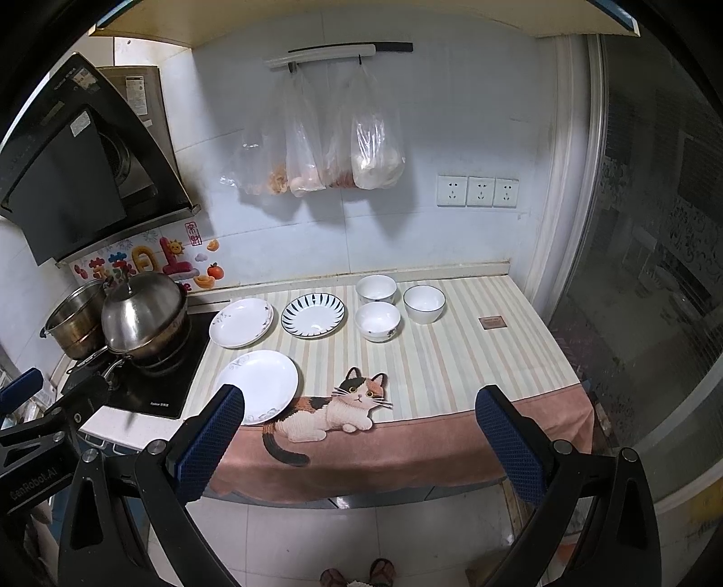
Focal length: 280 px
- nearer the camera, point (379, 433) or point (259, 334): point (379, 433)
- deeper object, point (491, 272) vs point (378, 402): point (491, 272)
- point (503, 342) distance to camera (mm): 643
